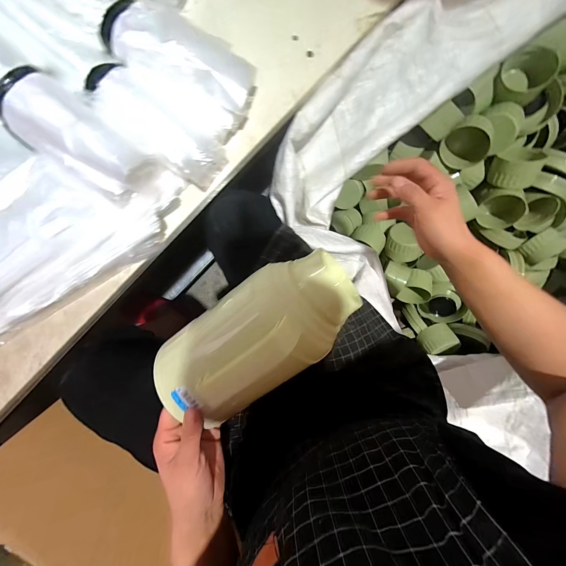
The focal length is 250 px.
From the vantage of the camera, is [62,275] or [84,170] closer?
[84,170]

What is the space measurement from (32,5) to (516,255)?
3.373 ft

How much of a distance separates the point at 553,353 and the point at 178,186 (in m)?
0.516

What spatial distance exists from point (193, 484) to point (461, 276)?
391 mm

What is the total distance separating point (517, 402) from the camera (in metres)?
0.479

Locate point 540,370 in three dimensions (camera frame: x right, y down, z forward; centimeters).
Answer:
(29.5, 10.0, 29.2)

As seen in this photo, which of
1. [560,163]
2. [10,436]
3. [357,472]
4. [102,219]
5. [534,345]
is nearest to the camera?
[357,472]

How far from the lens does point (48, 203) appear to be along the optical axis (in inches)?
13.12

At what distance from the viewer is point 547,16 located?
407mm

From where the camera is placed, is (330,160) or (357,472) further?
(330,160)

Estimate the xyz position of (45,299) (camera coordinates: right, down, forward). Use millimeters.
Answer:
(-332, 23, 357)

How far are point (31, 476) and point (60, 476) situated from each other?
7.0 cm

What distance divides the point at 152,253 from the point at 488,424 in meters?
0.749

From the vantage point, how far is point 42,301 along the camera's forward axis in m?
0.356

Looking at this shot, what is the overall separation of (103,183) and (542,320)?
540mm

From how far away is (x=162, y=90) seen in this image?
12.86 inches

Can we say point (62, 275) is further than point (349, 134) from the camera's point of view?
No

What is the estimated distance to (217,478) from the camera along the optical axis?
30.7 centimetres

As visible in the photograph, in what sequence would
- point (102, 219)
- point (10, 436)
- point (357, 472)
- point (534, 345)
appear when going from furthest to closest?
point (10, 436) > point (102, 219) > point (534, 345) > point (357, 472)

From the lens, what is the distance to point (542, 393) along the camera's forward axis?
0.316m

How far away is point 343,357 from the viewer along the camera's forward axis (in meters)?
0.383

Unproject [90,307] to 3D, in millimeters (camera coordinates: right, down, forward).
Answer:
(-291, 38, 386)

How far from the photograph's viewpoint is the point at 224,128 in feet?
1.193
